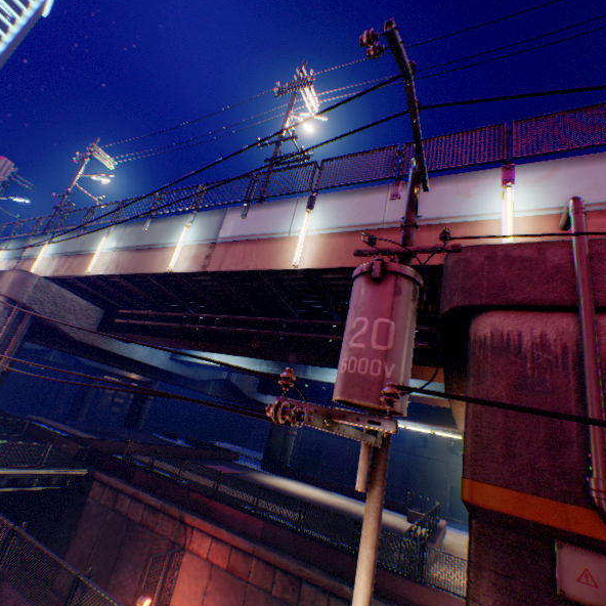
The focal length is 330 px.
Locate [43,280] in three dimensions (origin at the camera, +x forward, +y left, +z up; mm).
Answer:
(15535, 12508, 1073)

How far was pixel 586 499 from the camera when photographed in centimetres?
440

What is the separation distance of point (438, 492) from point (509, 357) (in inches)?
1668

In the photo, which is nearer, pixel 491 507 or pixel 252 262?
pixel 491 507

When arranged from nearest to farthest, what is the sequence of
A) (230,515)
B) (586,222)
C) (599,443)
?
(599,443) < (586,222) < (230,515)

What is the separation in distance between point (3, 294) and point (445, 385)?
737 inches

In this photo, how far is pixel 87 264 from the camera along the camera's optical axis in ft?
46.9

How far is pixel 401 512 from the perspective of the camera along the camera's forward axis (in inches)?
1228

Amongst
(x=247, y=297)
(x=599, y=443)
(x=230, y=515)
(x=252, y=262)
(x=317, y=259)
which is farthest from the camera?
(x=230, y=515)

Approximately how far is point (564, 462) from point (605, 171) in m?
5.89

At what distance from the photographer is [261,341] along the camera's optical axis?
12901mm

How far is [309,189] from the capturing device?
10003 mm

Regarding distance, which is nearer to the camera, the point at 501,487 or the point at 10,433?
the point at 501,487

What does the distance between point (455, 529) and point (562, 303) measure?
32788 mm

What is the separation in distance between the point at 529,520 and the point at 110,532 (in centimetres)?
2157

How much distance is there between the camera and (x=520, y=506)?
15.2 feet

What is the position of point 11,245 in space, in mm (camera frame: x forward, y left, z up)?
(19055, 17221, 3432)

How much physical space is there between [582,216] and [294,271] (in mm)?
6250

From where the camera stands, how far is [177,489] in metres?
17.4

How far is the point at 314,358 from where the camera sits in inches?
490

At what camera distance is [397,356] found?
3.44 m

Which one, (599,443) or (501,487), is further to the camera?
(501,487)

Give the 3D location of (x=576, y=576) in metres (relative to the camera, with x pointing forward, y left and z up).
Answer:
(4.06, -3.37, -3.37)
